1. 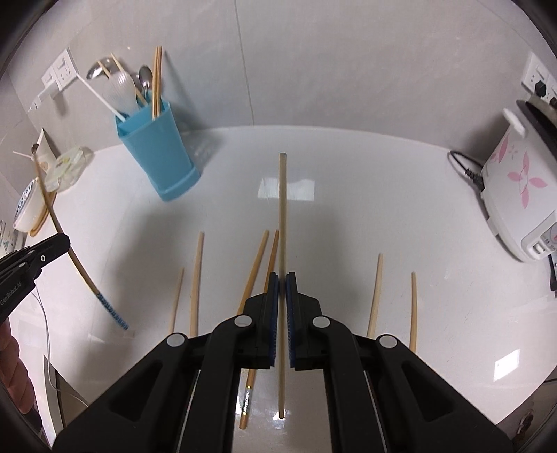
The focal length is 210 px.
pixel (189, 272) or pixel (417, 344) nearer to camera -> pixel (417, 344)
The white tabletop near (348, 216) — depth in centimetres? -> 27.4 cm
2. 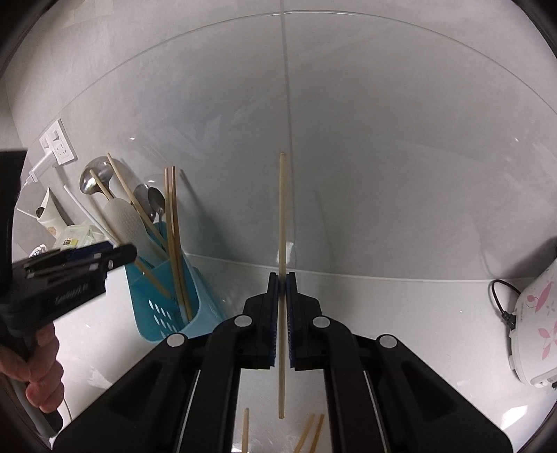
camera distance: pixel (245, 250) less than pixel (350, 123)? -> no
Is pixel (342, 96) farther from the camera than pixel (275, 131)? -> no
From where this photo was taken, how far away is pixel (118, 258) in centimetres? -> 13.9 cm
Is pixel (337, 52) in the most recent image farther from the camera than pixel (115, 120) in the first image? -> no
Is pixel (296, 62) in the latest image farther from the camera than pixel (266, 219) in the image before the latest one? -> no
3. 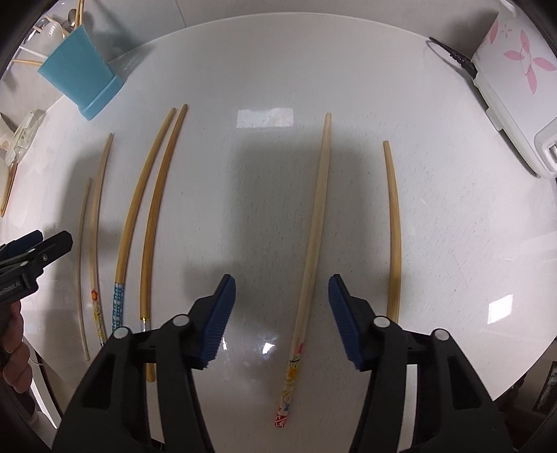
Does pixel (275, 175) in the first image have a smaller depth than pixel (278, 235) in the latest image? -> no
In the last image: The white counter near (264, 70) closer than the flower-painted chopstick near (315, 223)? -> no
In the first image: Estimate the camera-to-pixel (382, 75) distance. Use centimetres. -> 25.0 cm
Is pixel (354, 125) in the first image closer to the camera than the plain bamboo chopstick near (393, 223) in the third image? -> no
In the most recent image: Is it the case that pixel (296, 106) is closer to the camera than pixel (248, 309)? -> no
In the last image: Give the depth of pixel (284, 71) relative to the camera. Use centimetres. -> 17.0 cm
